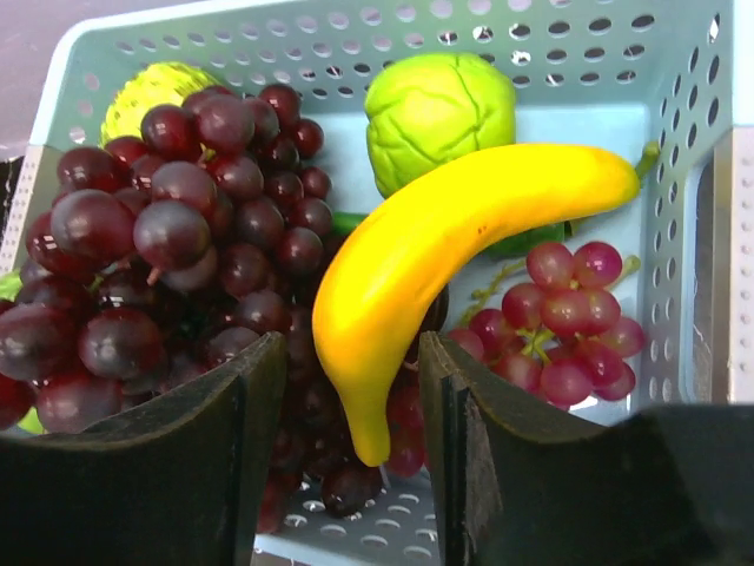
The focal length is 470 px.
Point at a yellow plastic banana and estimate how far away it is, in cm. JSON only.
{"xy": [496, 193], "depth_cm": 15.0}
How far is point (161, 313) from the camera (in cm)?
14.2
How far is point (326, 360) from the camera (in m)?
0.14
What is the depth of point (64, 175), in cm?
15.4
